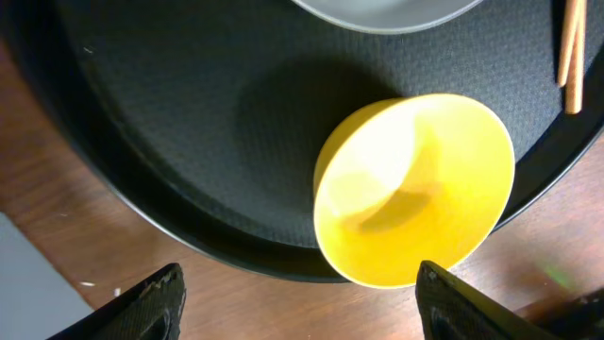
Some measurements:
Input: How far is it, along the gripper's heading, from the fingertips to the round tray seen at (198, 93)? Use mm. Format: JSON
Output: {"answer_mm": 98}
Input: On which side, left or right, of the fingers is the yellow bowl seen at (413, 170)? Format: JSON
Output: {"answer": "right"}
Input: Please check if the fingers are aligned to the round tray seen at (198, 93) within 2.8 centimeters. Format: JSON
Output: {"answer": false}
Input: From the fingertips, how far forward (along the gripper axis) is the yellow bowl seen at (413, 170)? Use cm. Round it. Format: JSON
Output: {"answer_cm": 12}
